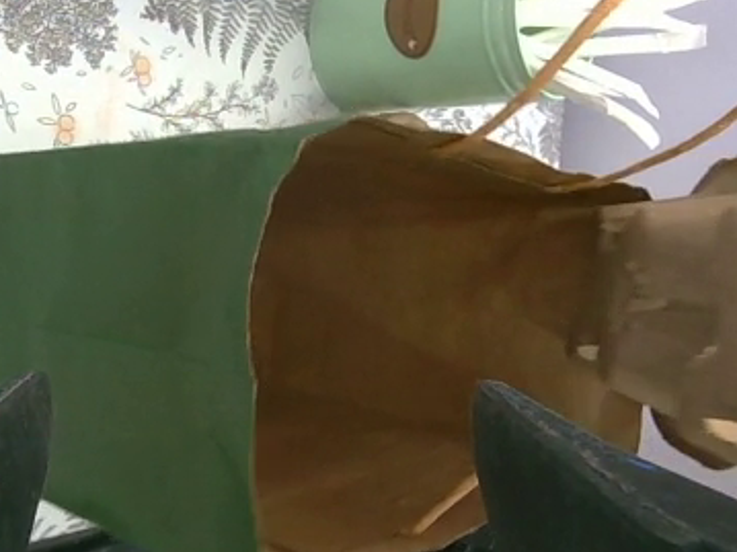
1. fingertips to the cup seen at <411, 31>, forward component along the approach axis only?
About 36.0 centimeters along the axis.
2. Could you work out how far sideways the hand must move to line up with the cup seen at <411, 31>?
It's 8.9 centimeters right.
